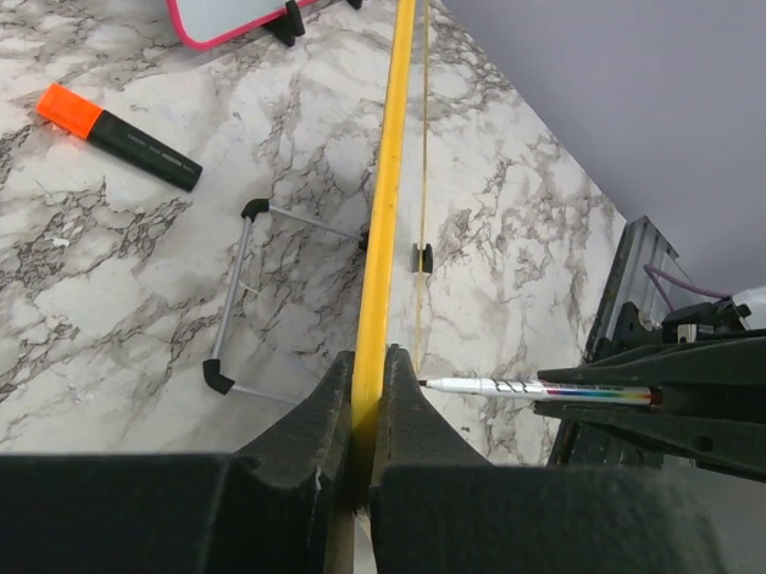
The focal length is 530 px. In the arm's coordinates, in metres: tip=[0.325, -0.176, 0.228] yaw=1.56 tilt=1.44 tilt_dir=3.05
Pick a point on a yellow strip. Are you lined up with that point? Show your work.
Yellow strip: pixel (371, 343)
Where the gripper would land if it went straight down: (180, 490)
Offset right in the image: about -0.016 m, after correcting for the viewing angle (in raw pixels, the point is right of the landing spot)
Offset up in the image: about -0.009 m, after correcting for the viewing angle (in raw pixels, the point is above the landing spot)
Image right, in the arm's axes = (cos(yaw), sin(yaw)) = (cos(1.56), sin(1.56)) = (0.011, 1.000)
Image up, in the arm's axes = (-sin(yaw), cos(yaw)) = (-1.000, 0.011)
Move = offset right * image right + offset up * image up = -0.016 * (0.011, 1.000) + (-0.009) * (-1.000, 0.011) = (0.009, -0.016) m
Goal = tip + move = (0.325, -0.176) + (0.009, -0.016) = (0.334, -0.192) m
Length of the move = sqrt(0.009^2 + (-0.016)^2) = 0.018 m
Lined up (within 0.02 m)? 0.018 < 0.02, so yes
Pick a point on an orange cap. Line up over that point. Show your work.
Orange cap: pixel (70, 111)
Where the gripper would land if it went straight down: (180, 490)
Offset right in the image: about -0.121 m
Offset up in the image: about 0.217 m
Image right, in the arm's axes = (cos(yaw), sin(yaw)) = (cos(1.56), sin(1.56)) = (0.011, 1.000)
Image up, in the arm's axes = (-sin(yaw), cos(yaw)) = (-1.000, 0.011)
Move = offset right * image right + offset up * image up = -0.121 * (0.011, 1.000) + 0.217 * (-1.000, 0.011) = (-0.218, -0.119) m
Goal = tip + move = (0.325, -0.176) + (-0.218, -0.119) = (0.107, -0.295) m
Length of the move = sqrt((-0.218)^2 + (-0.119)^2) = 0.248 m
Already lined up (within 0.02 m)? 0.248 >= 0.02, so no
